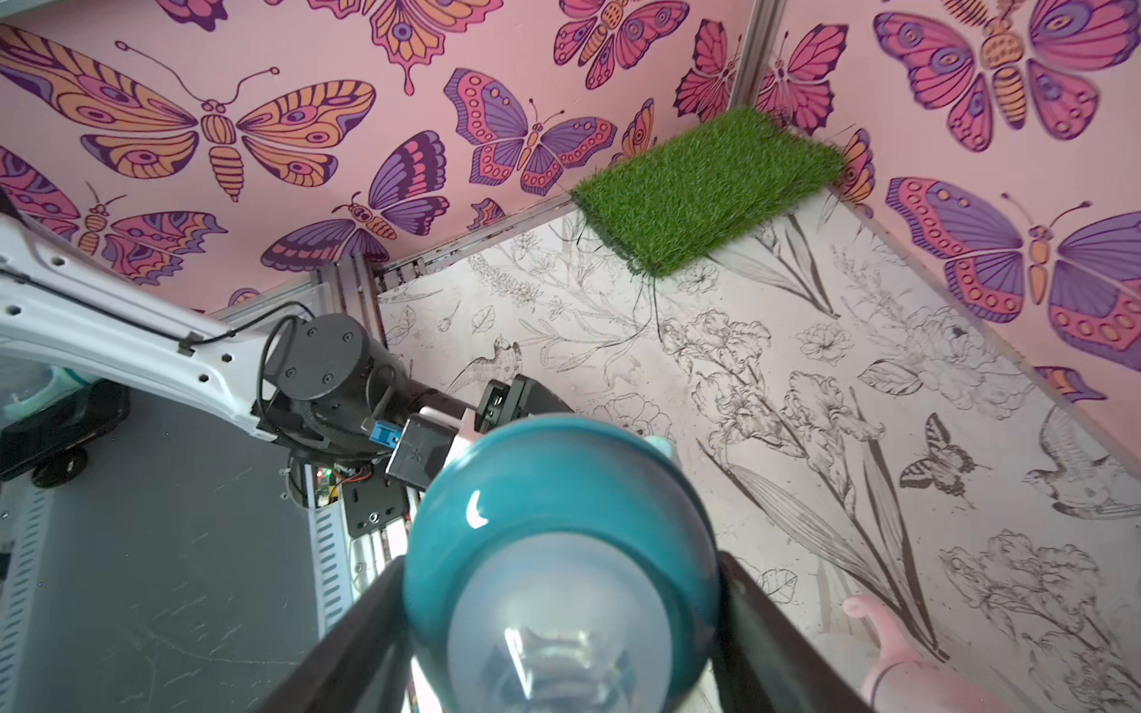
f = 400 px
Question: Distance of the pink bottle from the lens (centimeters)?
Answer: About 25.6 centimetres.

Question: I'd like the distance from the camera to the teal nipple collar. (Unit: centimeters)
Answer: About 7.1 centimetres.

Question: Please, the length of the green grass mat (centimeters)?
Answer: About 34.2 centimetres.

